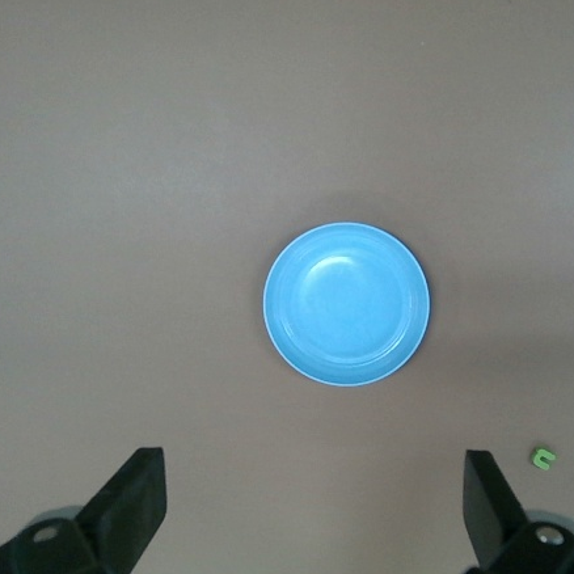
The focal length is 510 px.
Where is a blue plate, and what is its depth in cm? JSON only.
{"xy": [347, 304], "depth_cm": 62.9}
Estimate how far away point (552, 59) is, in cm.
59.1
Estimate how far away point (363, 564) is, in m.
0.681
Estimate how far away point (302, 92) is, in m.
0.604
